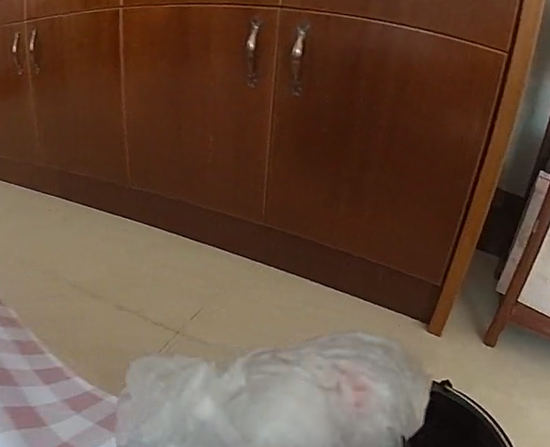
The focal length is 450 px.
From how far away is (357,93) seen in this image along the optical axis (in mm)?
733

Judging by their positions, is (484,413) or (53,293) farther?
(53,293)

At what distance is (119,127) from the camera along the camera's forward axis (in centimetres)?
101.4

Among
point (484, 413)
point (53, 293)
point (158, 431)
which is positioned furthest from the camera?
point (53, 293)

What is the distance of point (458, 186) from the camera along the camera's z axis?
71.6 cm

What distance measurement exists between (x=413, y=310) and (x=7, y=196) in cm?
125.3

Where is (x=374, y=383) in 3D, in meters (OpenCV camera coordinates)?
(0.024, 0.038, 0.101)

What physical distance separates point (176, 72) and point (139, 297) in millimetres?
467

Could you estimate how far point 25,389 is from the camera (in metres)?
0.162

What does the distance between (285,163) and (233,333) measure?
33.4 cm

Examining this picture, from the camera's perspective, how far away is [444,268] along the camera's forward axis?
788 millimetres

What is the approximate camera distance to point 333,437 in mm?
85

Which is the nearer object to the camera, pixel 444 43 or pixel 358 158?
pixel 444 43

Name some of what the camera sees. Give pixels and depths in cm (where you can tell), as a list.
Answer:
- clear crumpled plastic bag [276, 442]
- long wooden sideboard [306, 111]: 79.1 cm

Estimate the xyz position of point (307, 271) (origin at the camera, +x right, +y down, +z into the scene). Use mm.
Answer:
(69, 102, 953)

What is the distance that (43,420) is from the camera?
0.146 meters

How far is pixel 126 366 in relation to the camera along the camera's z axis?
28.54 inches

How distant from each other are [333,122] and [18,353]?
0.674 metres
